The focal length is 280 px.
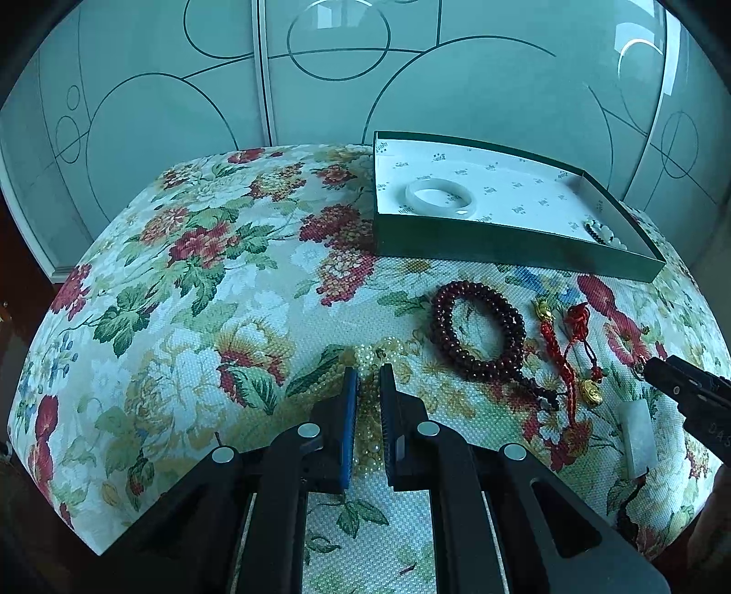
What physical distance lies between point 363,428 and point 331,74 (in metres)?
0.446

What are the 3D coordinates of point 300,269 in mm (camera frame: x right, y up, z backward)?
(-47, 25, -190)

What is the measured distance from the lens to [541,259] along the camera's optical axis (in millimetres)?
191

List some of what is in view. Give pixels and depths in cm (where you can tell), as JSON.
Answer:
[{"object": "dark red bead bracelet", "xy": [480, 334]}, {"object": "floral-covered table", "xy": [206, 283], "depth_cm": 18.0}, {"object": "pearl necklace", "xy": [370, 434]}]

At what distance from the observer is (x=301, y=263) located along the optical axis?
7.62 inches

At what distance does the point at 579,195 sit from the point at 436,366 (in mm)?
381

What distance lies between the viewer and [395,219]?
171 mm

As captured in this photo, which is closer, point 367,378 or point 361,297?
point 367,378

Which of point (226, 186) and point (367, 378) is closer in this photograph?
point (367, 378)

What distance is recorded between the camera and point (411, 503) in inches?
3.97

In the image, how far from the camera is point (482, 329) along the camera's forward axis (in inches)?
6.35

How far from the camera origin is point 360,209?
0.240 m

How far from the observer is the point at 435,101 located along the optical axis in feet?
1.094

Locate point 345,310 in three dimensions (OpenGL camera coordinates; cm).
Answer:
(-1.4, -0.3, -16.8)

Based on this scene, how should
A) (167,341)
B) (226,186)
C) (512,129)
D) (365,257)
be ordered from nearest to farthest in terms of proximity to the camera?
1. (167,341)
2. (365,257)
3. (226,186)
4. (512,129)

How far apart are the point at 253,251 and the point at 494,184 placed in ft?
0.904

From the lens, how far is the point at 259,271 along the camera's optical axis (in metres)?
0.188

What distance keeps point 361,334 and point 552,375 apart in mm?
119
